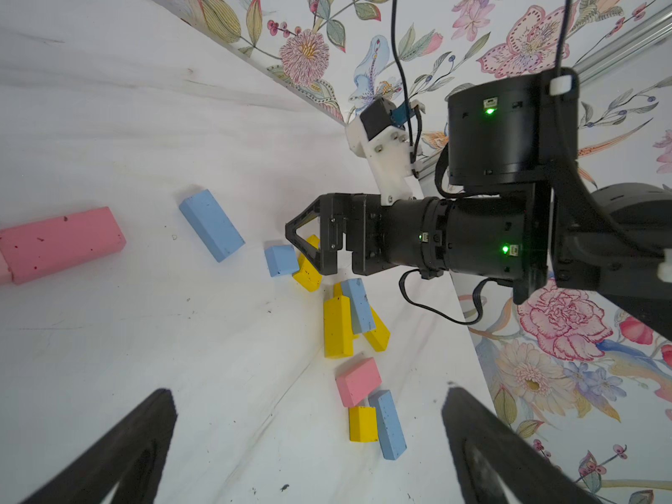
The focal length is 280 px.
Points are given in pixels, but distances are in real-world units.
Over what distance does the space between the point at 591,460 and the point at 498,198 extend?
0.643 m

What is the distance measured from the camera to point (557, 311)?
62.1 cm

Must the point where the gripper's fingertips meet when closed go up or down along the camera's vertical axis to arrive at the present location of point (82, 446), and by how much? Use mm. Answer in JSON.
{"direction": "down", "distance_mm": 57}

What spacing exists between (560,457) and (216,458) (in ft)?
2.247

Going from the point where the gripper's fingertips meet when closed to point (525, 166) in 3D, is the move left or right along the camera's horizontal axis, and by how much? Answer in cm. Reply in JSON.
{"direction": "right", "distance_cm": 11.7}

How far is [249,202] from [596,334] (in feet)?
2.207

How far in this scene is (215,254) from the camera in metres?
0.250

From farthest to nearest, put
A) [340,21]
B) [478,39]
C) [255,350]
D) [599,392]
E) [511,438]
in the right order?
[599,392], [478,39], [340,21], [255,350], [511,438]

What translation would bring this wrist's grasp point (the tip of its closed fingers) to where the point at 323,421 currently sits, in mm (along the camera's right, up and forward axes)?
(-5, -108, 187)

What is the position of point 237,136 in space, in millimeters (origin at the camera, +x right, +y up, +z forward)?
(-120, 130, 329)

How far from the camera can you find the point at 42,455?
0.458 feet

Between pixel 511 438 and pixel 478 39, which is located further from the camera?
pixel 478 39

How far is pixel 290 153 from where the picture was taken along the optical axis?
39.5cm

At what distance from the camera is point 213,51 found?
349 mm

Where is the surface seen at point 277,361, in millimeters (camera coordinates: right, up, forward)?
(-57, -97, 266)

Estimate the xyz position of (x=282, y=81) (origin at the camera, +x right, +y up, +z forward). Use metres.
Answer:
(-0.097, 0.282, 0.487)

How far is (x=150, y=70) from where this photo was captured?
0.270 m

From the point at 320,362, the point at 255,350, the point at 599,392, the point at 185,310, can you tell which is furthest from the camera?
the point at 599,392

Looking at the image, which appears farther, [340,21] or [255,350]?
[340,21]

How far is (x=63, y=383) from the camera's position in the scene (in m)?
0.154

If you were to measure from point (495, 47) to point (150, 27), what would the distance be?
579 millimetres

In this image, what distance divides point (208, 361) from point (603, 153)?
78.3cm

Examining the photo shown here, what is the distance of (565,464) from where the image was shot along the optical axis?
0.588 metres

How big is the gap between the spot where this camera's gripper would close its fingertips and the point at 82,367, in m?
0.164

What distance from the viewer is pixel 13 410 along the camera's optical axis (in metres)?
0.137

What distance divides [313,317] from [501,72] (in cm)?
61.8

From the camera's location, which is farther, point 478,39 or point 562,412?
point 562,412
